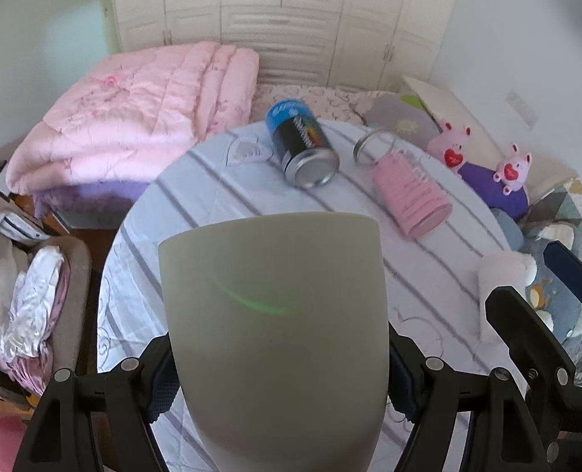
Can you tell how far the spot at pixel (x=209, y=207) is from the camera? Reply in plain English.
Relative to the camera, the spot at pixel (x=209, y=207) sits at a depth of 27.4 centimetres.
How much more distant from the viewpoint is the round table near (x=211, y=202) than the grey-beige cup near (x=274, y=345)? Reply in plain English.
The depth of the round table near (x=211, y=202) exceeds that of the grey-beige cup near (x=274, y=345) by 21.8 centimetres.
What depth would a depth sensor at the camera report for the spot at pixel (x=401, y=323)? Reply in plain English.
The range from the camera to the spot at pixel (x=401, y=323) is 22.8 centimetres.
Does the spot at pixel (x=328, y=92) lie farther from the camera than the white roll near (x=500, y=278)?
Yes
